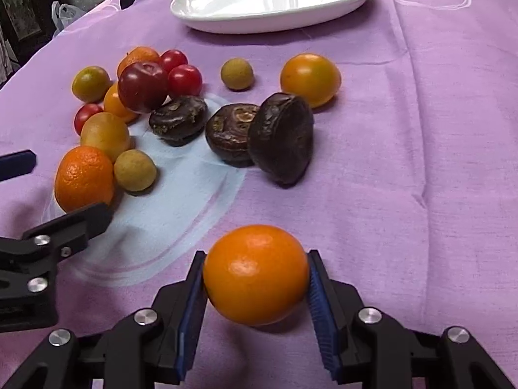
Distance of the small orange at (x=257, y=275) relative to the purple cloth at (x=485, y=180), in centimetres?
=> 13.5
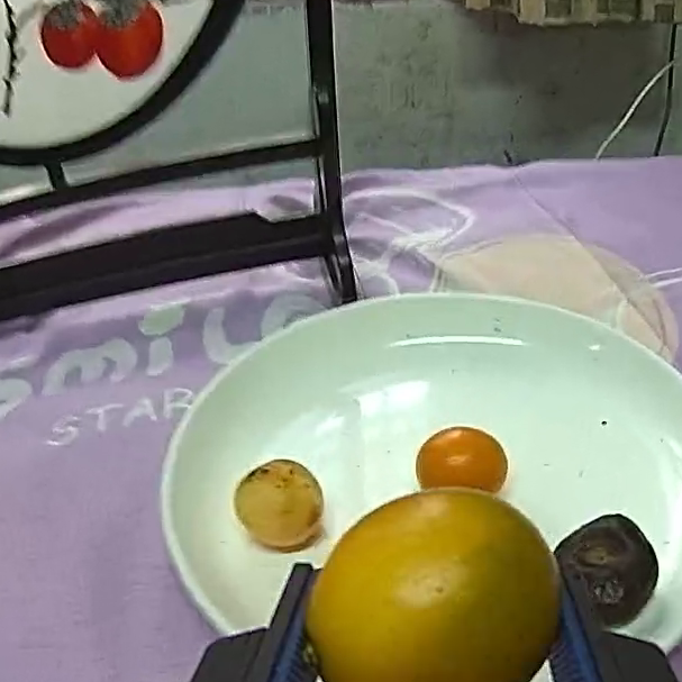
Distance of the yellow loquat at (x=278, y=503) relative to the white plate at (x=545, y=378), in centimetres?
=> 16.8
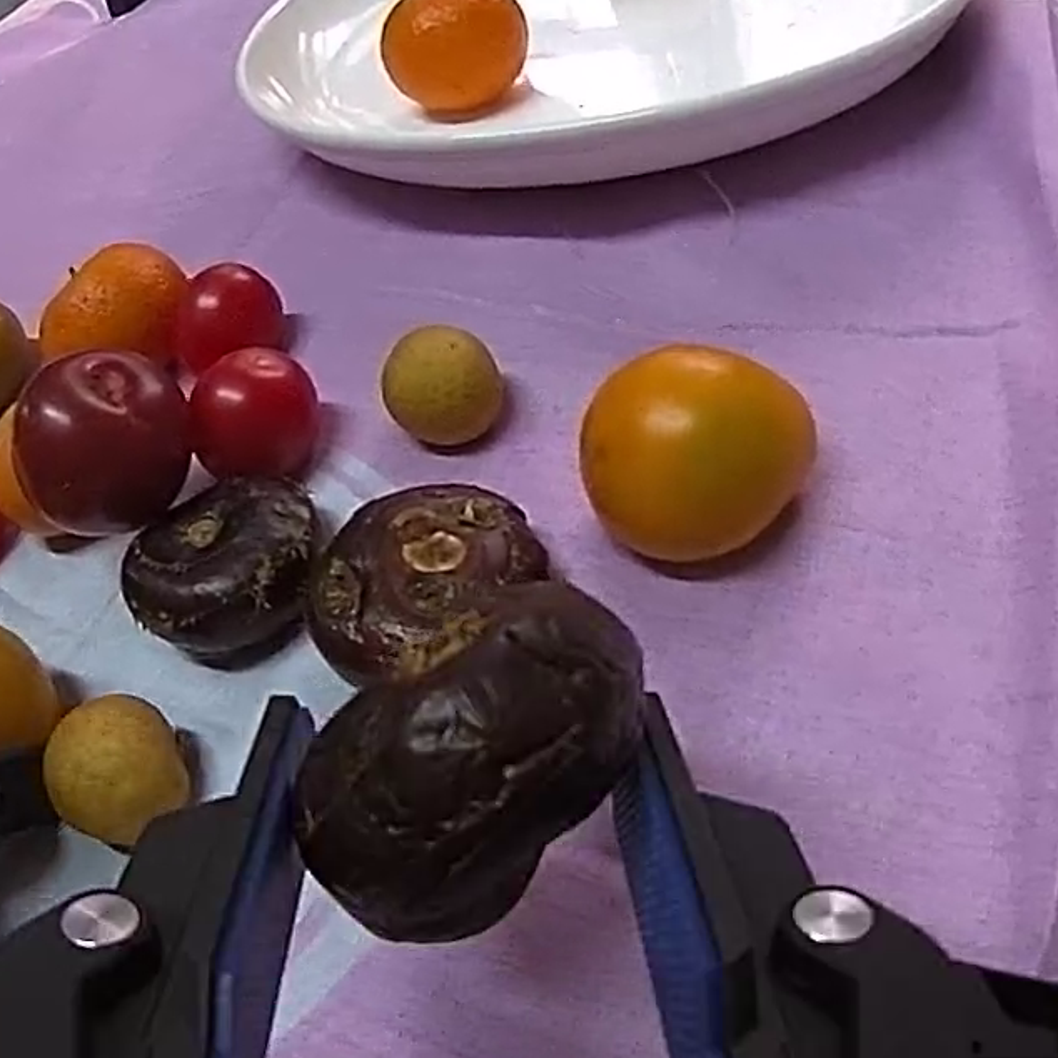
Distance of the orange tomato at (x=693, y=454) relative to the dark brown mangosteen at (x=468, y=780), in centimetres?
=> 8.1
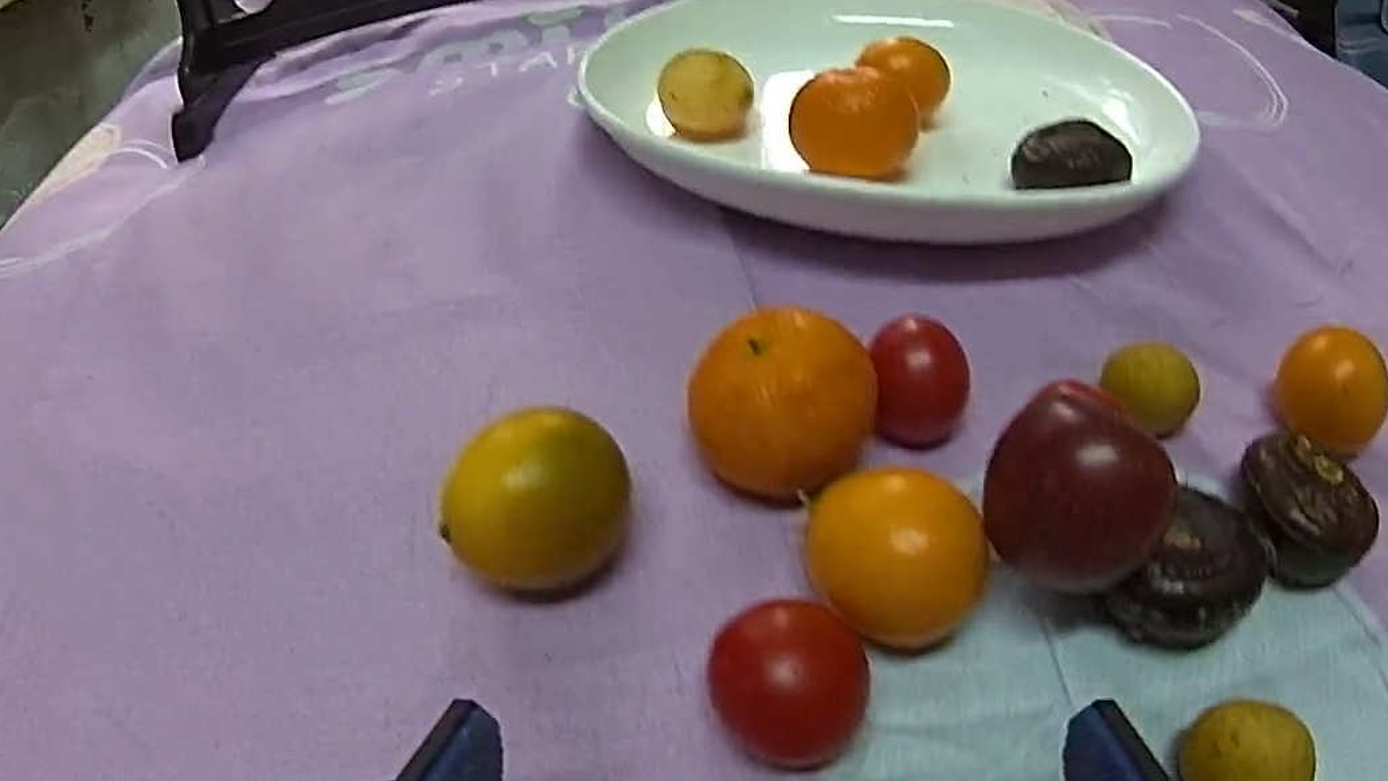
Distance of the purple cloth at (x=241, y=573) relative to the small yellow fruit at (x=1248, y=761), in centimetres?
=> 22.5
